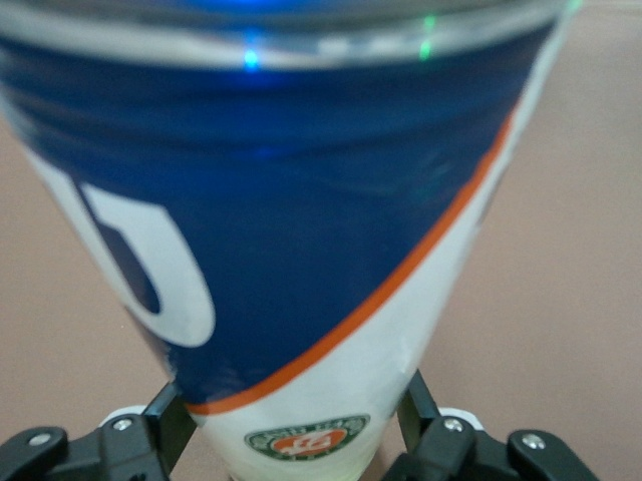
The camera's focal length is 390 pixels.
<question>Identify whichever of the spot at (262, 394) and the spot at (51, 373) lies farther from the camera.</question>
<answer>the spot at (51, 373)</answer>
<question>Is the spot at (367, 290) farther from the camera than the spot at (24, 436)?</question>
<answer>nope</answer>
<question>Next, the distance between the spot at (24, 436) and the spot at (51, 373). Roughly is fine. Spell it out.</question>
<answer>one hundred forty-two millimetres</answer>
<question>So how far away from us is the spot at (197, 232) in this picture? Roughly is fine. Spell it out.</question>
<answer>eighty-seven millimetres</answer>
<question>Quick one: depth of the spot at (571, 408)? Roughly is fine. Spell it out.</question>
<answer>two hundred nine millimetres</answer>
